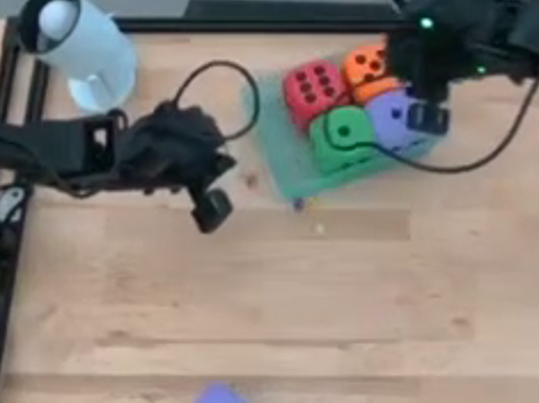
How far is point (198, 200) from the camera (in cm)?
90.0
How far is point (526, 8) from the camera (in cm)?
76.0
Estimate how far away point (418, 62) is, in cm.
85.9
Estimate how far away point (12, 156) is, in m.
0.756
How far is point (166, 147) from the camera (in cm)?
79.1
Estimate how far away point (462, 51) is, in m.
0.826
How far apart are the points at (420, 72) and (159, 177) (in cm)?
33.5
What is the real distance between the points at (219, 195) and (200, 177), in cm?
4.3
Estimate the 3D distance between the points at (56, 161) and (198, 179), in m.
0.201
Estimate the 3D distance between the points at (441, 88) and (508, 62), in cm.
17.1
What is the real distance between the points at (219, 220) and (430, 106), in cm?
29.4
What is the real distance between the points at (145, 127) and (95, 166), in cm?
7.8
